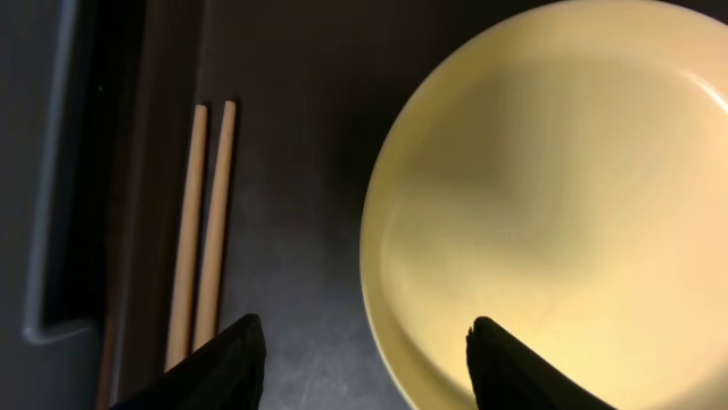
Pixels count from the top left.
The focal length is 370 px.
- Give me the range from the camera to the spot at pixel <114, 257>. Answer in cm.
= 14.8
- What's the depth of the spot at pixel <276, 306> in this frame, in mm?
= 155
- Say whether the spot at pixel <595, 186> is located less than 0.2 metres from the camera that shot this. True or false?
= true
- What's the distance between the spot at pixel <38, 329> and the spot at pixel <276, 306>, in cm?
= 8.2
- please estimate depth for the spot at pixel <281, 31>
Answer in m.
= 0.151
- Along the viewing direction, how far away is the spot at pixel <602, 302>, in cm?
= 15.6
